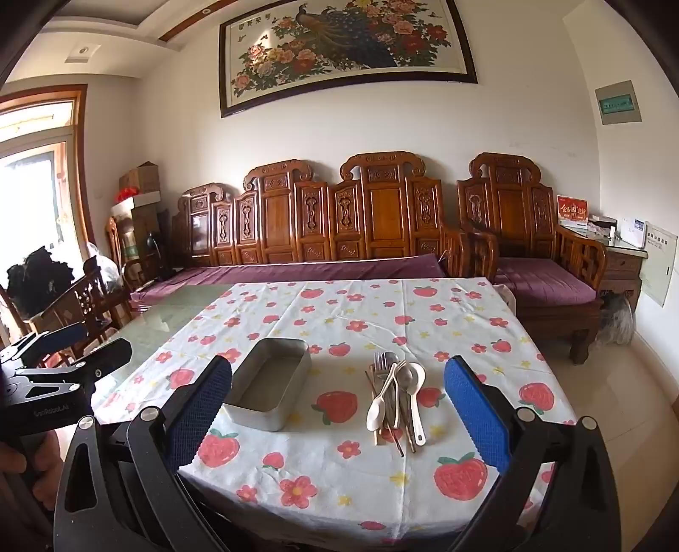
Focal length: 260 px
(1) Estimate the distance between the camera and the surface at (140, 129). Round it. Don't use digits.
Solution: One hundred sixty-seven centimetres
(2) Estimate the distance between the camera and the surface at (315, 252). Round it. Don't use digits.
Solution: One hundred sixty-four centimetres
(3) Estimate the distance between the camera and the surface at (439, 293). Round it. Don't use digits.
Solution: Seventy-nine centimetres
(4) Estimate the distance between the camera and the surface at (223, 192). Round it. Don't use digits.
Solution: One hundred seventy-three centimetres
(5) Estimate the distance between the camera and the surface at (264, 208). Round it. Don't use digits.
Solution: One hundred sixty-eight centimetres
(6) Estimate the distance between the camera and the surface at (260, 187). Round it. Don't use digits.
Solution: One hundred sixty-five centimetres
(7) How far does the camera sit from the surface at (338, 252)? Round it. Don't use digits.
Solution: One hundred sixty-one centimetres
